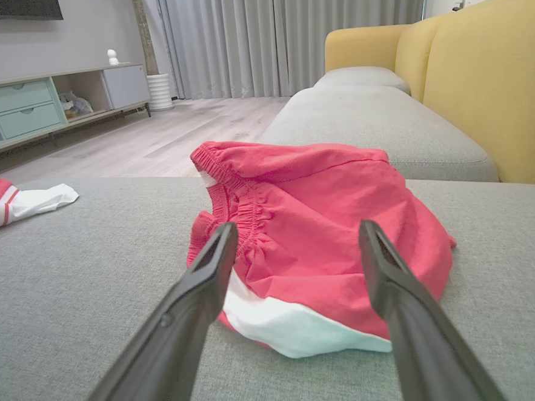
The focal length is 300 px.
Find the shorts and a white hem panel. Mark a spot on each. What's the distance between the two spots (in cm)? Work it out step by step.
Shorts: at (317, 232), depth: about 23.4 cm
White hem panel: at (294, 328), depth: about 18.2 cm
Offset across the image: about 5.7 cm
Depth offset = 23.4 - 18.2 = 5.2 cm
Distance = sqrt(offset across the image^2 + depth offset^2) = sqrt(5.7^2 + 5.2^2) = 7.7 cm
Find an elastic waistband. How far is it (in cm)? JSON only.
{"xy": [223, 192], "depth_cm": 29.3}
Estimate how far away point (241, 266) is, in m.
0.228
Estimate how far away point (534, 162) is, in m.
0.550
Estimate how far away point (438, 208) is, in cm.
34.2
